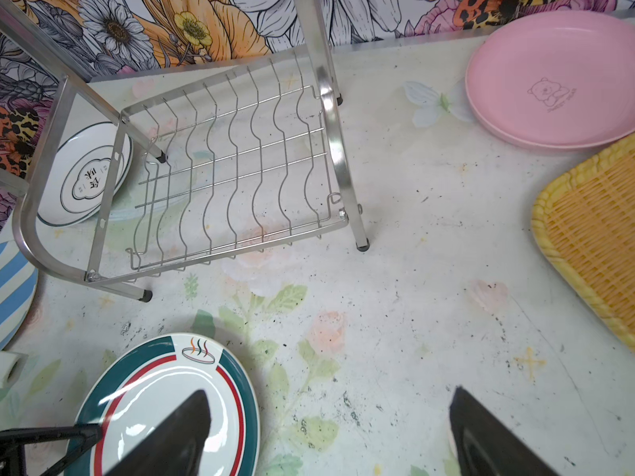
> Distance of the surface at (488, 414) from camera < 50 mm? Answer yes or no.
no
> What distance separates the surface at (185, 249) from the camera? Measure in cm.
39.3 cm
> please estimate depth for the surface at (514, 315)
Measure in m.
0.255 m
